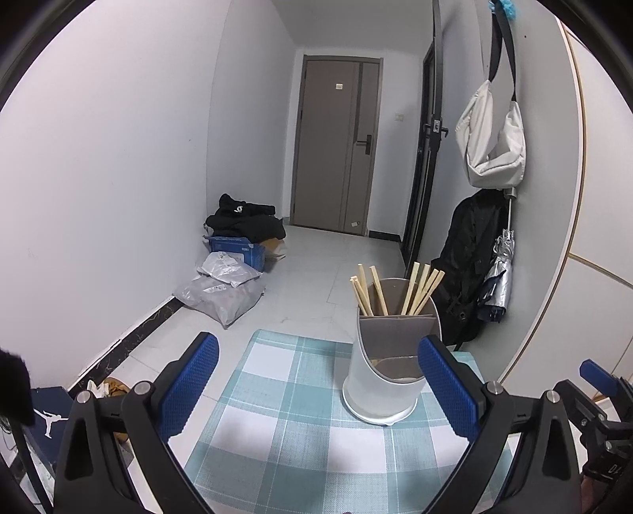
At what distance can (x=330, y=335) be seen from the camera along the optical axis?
1.105 m

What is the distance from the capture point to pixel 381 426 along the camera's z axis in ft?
0.927

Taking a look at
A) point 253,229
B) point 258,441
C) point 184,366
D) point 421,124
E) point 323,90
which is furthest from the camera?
point 323,90

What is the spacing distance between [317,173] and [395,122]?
1003 mm

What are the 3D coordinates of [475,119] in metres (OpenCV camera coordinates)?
(0.394, -0.373, 0.419)

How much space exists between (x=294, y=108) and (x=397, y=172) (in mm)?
1279

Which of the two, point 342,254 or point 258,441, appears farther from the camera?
point 342,254

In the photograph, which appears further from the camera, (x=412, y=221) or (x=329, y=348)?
(x=412, y=221)

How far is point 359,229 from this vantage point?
262.9cm

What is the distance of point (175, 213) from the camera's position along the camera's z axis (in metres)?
1.027

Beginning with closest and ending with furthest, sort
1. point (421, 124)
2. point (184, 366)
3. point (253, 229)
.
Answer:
point (184, 366), point (253, 229), point (421, 124)

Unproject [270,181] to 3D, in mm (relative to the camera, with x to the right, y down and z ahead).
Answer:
(-428, -845, 2191)

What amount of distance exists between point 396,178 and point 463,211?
1.915 meters

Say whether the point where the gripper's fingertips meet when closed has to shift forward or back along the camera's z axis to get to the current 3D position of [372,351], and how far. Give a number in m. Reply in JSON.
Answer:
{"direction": "forward", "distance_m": 0.167}

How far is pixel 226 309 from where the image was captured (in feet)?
3.420

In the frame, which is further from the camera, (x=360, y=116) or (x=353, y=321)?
(x=360, y=116)

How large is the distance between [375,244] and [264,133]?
4.895 ft

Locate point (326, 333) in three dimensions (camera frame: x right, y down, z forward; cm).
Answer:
(5.0, 29.7, 111.6)

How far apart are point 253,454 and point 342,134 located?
2.609 m

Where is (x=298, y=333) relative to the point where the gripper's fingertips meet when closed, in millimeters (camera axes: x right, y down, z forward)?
(-78, 258, 967)

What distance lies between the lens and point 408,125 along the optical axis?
2033 millimetres

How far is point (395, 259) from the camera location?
2077 mm

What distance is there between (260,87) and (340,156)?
1130 millimetres

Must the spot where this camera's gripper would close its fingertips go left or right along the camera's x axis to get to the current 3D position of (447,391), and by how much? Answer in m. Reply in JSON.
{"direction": "right", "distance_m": 0.050}

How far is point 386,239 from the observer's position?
8.482 ft

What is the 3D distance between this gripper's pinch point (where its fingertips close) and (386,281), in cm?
20.3

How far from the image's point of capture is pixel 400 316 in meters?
0.289
